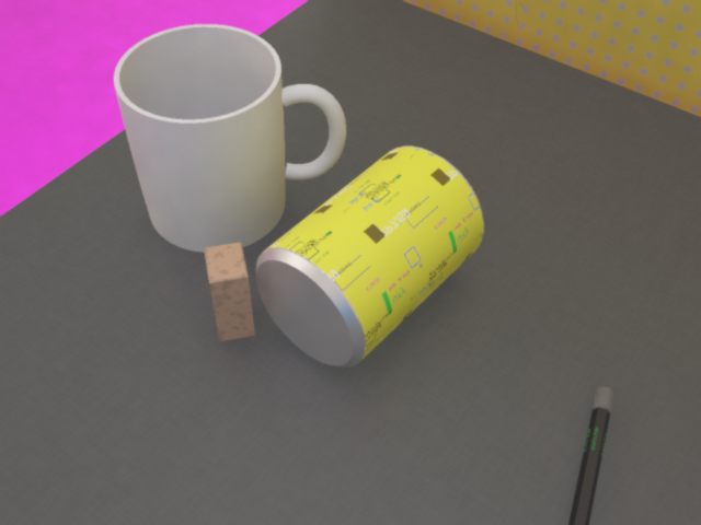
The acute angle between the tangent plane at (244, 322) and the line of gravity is 0 deg.
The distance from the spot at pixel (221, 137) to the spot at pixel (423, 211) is 11 cm.
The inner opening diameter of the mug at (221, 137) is 8 cm.
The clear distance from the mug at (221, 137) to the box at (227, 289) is 4 cm.
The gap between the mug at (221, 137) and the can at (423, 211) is 3 cm.
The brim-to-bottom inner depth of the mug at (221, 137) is 10 cm.
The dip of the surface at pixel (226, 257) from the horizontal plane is 0 deg.
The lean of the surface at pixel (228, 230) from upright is 2 deg.
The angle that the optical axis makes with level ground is 48 deg.
